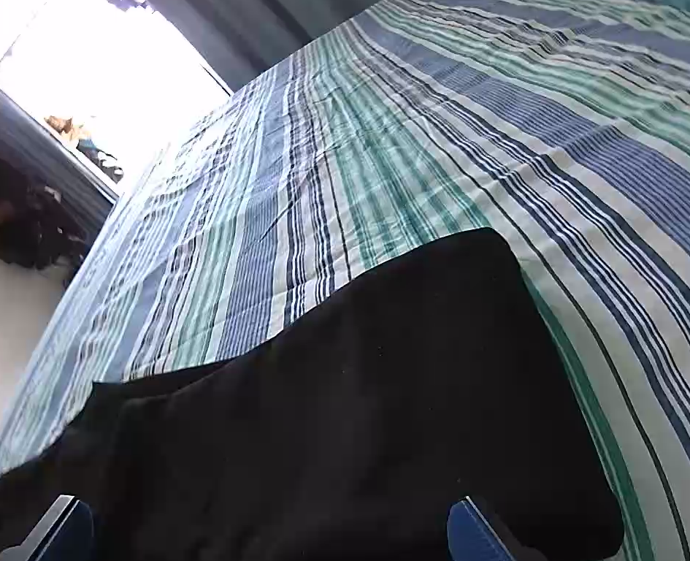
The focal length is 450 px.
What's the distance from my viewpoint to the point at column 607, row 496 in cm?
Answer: 12.3cm.
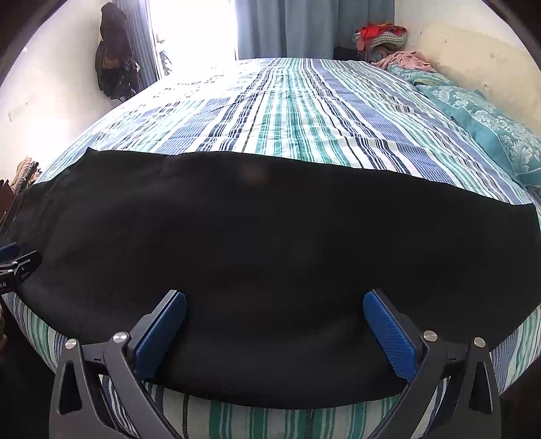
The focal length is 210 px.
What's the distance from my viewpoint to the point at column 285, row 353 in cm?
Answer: 8.8cm.
